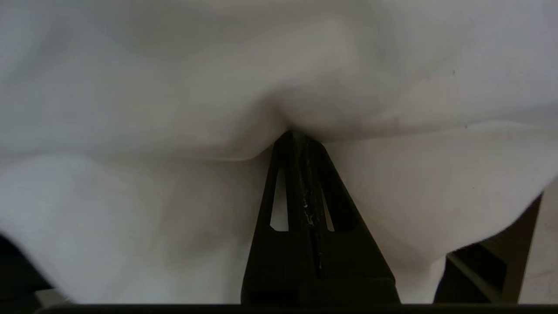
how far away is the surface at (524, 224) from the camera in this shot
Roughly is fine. Approximately 27 cm
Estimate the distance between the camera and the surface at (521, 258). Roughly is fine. Approximately 28 cm
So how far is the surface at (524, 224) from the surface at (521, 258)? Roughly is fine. Approximately 4 cm
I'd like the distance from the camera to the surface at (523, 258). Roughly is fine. Approximately 28 cm
